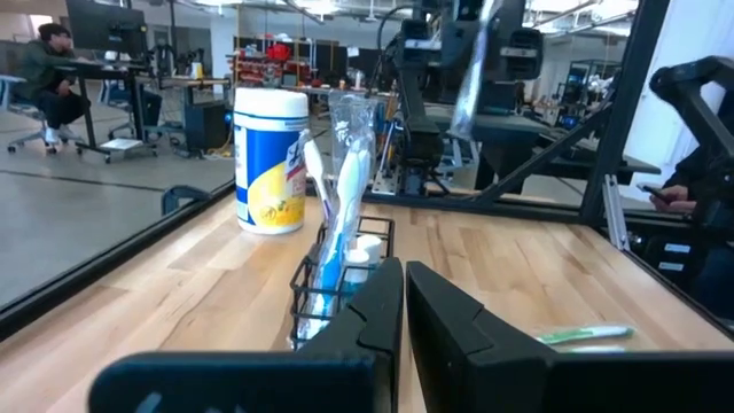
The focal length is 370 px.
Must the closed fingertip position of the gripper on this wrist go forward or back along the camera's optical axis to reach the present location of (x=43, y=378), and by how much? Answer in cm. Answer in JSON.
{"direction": "forward", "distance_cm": 17.3}

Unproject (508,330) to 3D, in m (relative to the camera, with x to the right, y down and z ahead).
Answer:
(0.024, 0.021, 0.065)

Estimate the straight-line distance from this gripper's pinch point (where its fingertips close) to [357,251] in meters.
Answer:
0.201

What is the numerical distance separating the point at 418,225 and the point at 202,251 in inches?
13.01

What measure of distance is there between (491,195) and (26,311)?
66.7cm

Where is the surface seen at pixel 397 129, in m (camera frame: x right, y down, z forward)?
(0.052, -0.154, 0.711)

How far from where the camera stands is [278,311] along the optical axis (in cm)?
38.0

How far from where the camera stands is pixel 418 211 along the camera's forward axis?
0.678 m

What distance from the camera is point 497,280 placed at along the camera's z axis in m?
0.476

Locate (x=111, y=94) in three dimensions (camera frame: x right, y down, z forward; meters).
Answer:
(-2.426, -1.081, 3.450)

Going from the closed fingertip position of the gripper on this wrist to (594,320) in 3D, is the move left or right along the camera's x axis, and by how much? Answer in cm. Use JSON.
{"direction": "right", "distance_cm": 24.2}

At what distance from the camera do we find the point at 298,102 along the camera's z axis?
0.511 metres

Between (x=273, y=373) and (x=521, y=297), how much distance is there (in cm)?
45.9

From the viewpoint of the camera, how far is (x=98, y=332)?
33.0cm

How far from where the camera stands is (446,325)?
0.225ft

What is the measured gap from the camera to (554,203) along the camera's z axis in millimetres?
725

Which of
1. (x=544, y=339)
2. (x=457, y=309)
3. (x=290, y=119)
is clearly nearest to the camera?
(x=457, y=309)

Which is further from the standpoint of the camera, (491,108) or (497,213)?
(491,108)

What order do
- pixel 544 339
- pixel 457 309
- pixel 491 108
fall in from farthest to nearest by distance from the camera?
1. pixel 491 108
2. pixel 544 339
3. pixel 457 309

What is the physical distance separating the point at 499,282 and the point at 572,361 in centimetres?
46.9

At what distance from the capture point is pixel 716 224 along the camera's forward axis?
0.658 m

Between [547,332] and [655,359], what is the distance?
1.325 feet

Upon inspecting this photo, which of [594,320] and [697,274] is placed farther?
[697,274]

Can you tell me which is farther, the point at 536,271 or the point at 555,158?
the point at 555,158

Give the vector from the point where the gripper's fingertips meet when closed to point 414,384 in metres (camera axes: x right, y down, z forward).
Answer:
(0.027, 0.129, 0.202)

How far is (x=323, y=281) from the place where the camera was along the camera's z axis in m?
0.264

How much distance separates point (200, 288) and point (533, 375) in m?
0.421
